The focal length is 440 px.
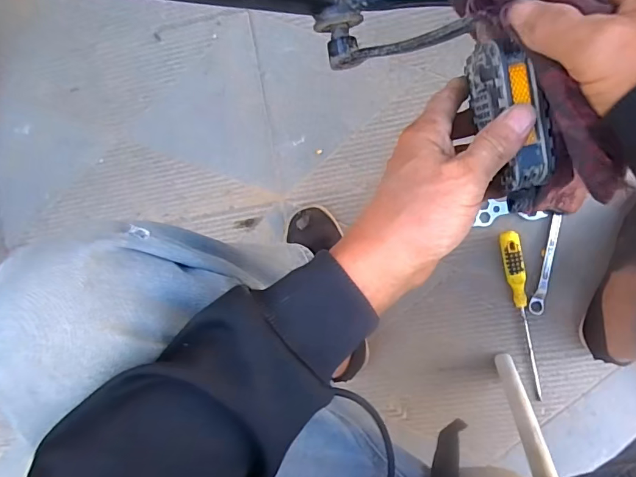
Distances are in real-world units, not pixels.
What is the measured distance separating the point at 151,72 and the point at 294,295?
627 millimetres

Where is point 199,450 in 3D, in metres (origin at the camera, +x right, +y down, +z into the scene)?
(-0.053, 0.097, 0.214)

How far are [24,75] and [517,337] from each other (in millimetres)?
872

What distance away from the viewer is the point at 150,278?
0.280 meters

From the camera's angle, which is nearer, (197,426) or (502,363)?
(197,426)

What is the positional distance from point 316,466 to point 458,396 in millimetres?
403

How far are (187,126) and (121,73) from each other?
0.132 metres

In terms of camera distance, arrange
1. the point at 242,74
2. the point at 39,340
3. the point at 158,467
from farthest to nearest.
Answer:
the point at 242,74
the point at 39,340
the point at 158,467

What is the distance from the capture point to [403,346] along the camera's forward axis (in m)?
0.665

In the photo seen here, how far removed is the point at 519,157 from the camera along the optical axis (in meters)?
0.247

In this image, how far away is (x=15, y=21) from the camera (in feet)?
2.480

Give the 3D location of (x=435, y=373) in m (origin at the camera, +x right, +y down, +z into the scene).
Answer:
(0.181, 0.206, 0.657)

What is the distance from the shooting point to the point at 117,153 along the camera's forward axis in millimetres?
760

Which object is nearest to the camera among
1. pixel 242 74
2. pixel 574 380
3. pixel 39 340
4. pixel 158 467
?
pixel 158 467

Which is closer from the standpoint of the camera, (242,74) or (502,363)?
(502,363)

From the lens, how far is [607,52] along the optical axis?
17.0 centimetres

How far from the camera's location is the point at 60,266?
25.6 cm

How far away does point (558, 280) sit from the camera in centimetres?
58.9

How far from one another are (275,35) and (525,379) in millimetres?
630

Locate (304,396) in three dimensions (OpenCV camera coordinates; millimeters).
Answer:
(-5, 82, 235)

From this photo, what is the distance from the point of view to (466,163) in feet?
0.733

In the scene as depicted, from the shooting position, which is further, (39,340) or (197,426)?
(39,340)

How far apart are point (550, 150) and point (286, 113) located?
49.5cm
